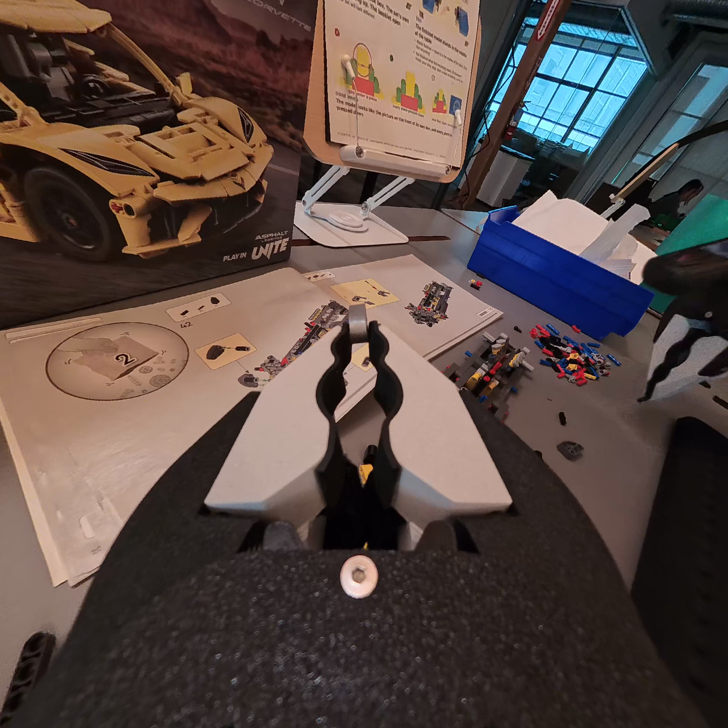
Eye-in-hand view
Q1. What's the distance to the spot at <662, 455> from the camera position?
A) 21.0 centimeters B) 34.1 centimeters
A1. B)

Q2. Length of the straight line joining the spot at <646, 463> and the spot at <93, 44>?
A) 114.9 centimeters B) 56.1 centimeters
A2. B)

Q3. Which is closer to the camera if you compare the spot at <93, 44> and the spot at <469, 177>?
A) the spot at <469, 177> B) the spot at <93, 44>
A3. B)

